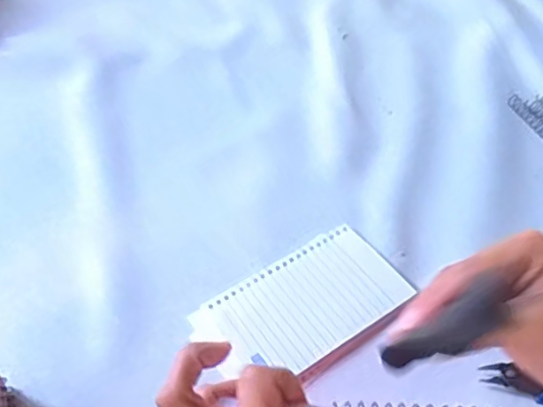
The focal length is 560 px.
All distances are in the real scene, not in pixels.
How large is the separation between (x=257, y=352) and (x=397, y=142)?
0.237 m

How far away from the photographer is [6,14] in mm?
650

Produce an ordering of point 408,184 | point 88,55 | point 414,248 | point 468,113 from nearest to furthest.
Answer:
1. point 414,248
2. point 408,184
3. point 468,113
4. point 88,55

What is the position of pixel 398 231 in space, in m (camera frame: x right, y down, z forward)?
(0.100, 0.022, 0.439)

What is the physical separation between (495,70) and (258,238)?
1.029ft

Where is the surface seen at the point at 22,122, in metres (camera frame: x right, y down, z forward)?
(-0.234, -0.076, 0.525)

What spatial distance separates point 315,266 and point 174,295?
0.105 metres

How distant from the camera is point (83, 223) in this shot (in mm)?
452

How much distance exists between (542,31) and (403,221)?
31.9 centimetres

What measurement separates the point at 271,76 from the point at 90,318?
30.3 cm

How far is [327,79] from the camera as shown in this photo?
1.849 ft

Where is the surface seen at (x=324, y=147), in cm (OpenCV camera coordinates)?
(4.7, -5.1, 50.4)

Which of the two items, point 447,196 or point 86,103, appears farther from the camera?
point 86,103

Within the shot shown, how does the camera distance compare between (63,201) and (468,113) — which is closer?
(63,201)

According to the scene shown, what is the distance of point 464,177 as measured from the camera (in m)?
0.483

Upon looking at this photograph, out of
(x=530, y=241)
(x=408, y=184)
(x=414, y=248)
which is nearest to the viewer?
(x=530, y=241)

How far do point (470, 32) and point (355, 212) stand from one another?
286 millimetres

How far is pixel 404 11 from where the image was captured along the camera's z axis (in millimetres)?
637

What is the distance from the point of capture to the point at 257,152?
19.85 inches

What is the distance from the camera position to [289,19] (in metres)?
0.633

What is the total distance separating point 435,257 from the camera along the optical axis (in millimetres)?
423

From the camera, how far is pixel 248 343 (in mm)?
375

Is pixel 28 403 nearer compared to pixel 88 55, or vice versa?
pixel 28 403
